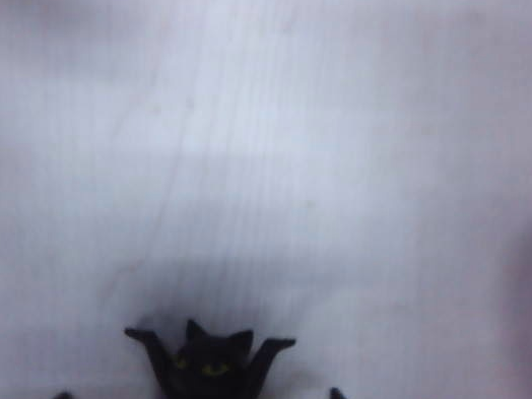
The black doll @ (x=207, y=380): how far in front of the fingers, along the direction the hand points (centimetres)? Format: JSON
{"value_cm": 0.8}

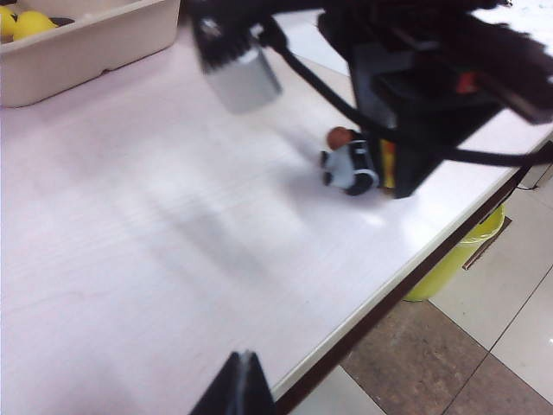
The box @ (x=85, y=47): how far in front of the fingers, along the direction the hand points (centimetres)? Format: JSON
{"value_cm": 20.8}

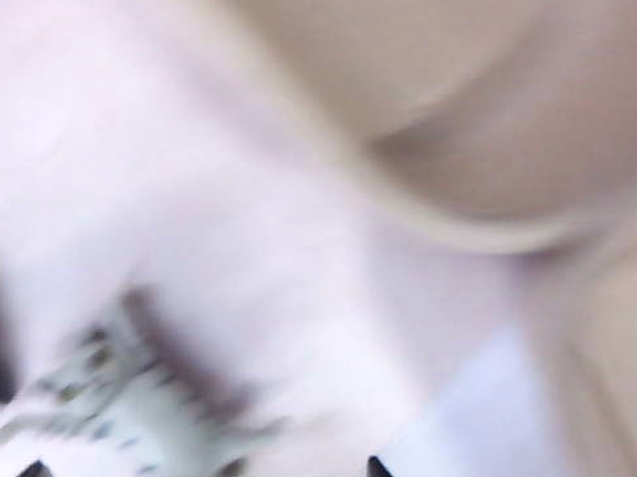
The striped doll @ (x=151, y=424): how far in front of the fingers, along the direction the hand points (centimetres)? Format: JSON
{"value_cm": 4.2}

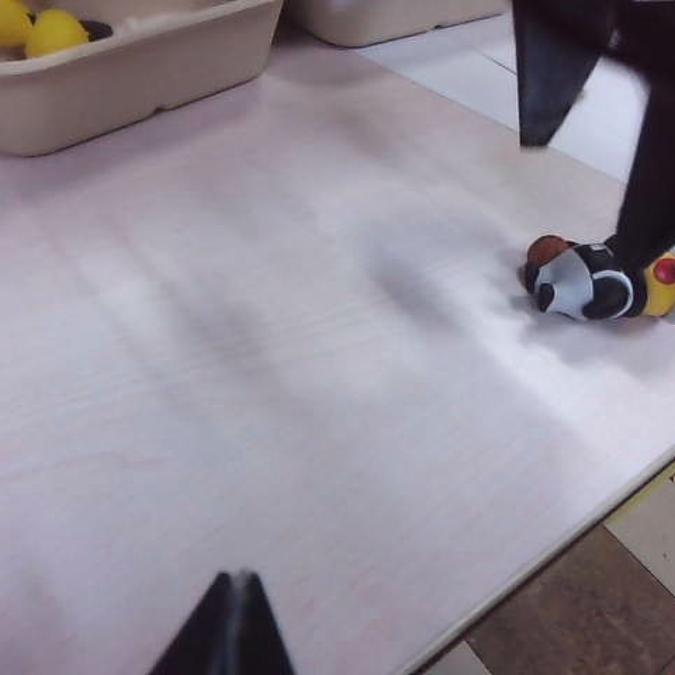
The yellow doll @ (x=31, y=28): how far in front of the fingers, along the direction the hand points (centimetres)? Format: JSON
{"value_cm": 25.1}

